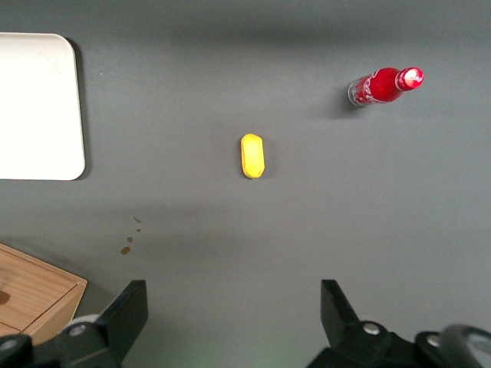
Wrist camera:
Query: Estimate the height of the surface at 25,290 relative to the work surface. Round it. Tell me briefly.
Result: It's 0.09 metres up.
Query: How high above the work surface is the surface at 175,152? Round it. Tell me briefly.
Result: It's 0.00 metres up.
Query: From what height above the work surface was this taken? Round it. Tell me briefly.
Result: It's 0.57 metres up.
